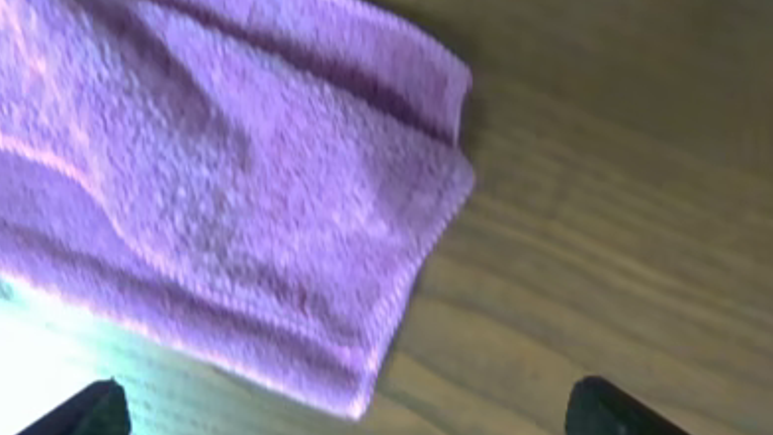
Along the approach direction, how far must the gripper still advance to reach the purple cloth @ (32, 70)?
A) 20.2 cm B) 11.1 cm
B

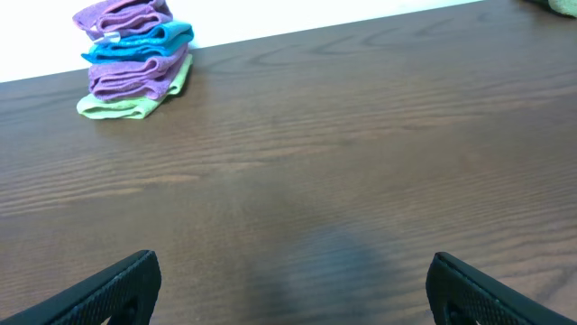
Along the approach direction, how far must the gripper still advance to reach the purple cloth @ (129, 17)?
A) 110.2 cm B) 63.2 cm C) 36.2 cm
C

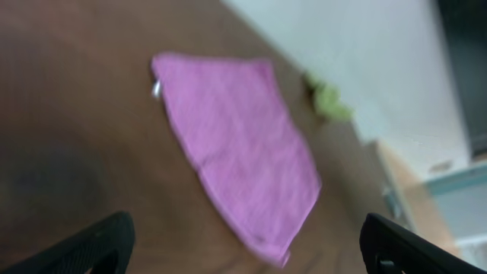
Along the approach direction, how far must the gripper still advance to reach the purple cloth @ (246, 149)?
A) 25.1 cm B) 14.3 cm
A

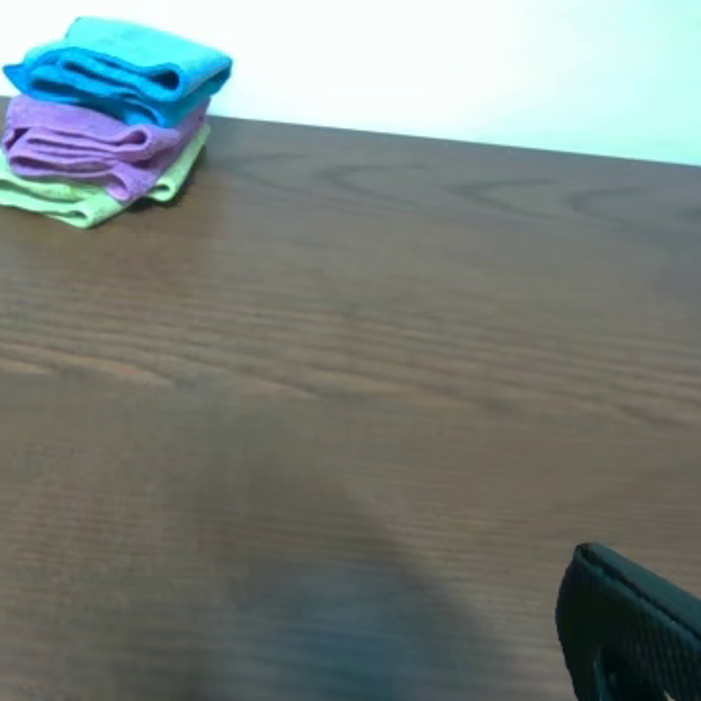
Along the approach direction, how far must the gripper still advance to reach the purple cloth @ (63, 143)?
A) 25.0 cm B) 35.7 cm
B

